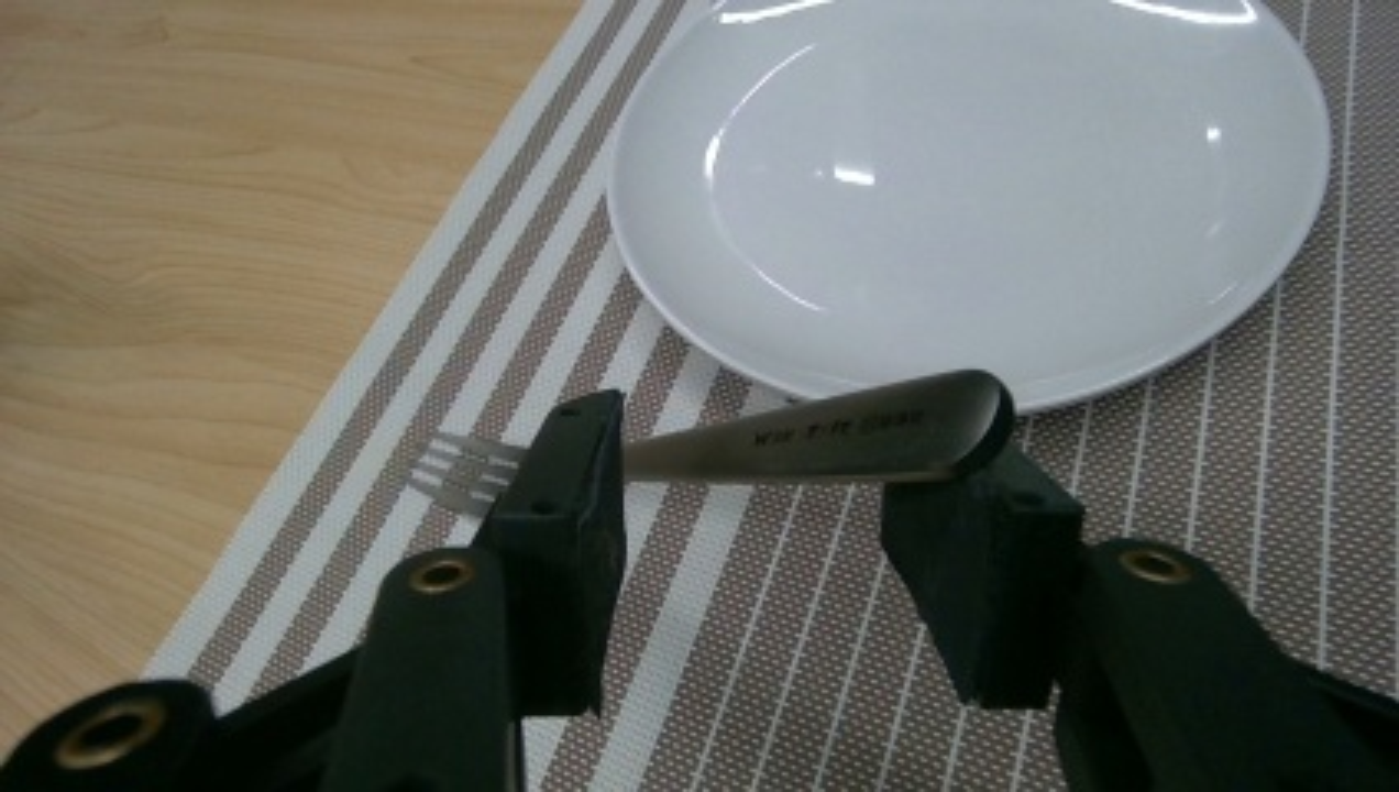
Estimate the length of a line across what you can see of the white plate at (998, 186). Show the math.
True size ~ 18.7 cm
Edge pixels: (612, 206), (1318, 206)
Apparent size = 1318 - 612 = 706 px
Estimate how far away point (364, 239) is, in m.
0.274
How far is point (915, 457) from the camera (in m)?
0.082
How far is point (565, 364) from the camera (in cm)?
22.6
